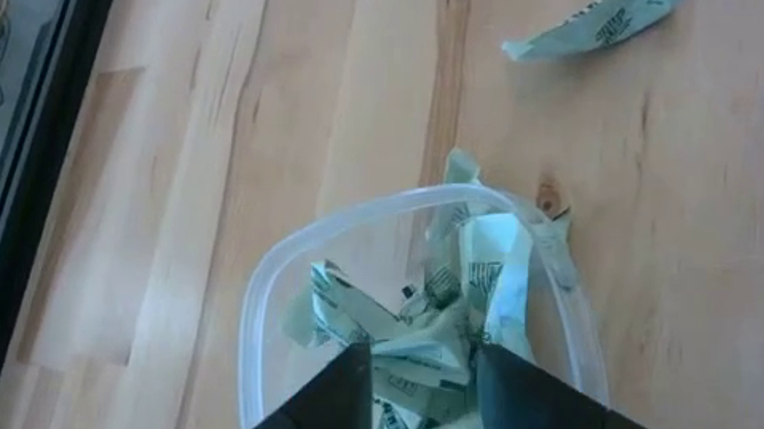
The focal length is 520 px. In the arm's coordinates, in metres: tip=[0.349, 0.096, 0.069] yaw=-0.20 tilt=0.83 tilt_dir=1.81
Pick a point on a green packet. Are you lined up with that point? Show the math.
Green packet: at (632, 7)
Spot straight below the gripper: (449, 377)
Gap right in the picture ≈ 0.059 m
Gap up in the picture ≈ 0.117 m
Picture right, in the arm's axes = (cos(yaw), sin(yaw)) = (cos(-0.20), sin(-0.20)) = (0.980, -0.199)
Picture up, in the arm's axes = (-sin(yaw), cos(yaw)) = (0.199, 0.980)
Move = gap right · picture right + gap up · picture up = 0.059 · (0.980, -0.199) + 0.117 · (0.199, 0.980) = (0.081, 0.103) m
New position = tip + move = (0.349, 0.096) + (0.081, 0.103) = (0.430, 0.199) m
Length of the move = √(0.081² + 0.103²) = 0.131 m
Lined up (within 0.02 m)? 0.131 ≥ 0.02, so no
